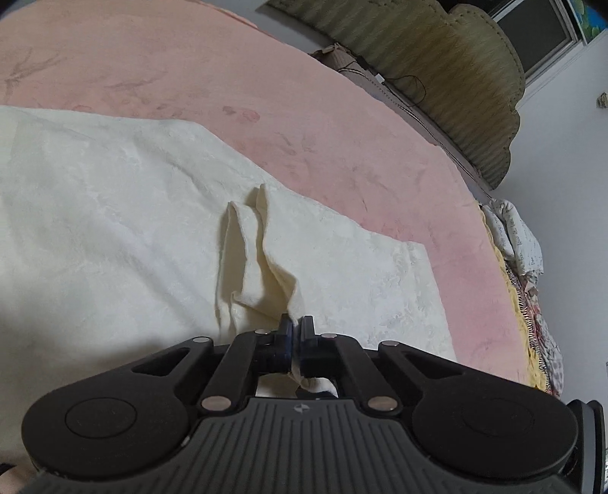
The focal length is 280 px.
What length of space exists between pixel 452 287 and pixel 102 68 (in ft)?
1.829

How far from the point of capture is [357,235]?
0.247 metres

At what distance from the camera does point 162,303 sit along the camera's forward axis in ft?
0.481

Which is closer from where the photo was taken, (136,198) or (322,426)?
(322,426)

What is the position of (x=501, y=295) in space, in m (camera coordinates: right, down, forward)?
(0.503, 0.101, 0.579)

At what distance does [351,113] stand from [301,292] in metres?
0.470

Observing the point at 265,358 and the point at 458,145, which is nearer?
the point at 265,358

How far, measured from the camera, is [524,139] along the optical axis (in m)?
1.472

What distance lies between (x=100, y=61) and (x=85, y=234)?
232 mm

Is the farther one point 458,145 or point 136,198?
point 458,145

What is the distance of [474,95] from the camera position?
1247 millimetres

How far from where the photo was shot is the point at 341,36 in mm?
1059

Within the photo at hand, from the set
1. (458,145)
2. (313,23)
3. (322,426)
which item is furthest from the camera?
(458,145)

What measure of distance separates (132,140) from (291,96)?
0.973 feet

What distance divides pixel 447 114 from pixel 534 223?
3.474 ft

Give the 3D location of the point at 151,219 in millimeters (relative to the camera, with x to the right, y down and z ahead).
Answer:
(-96, -23, 161)

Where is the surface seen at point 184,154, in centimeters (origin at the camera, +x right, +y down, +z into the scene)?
(-8.9, -7.7, 19.4)

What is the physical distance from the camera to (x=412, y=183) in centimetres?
51.5

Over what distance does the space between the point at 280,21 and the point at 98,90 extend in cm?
128.3

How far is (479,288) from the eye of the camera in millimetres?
489

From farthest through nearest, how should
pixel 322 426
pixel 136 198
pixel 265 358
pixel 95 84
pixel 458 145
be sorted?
pixel 458 145 → pixel 95 84 → pixel 136 198 → pixel 265 358 → pixel 322 426

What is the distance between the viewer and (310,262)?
0.193m

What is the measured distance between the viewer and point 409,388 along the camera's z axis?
6.9 centimetres
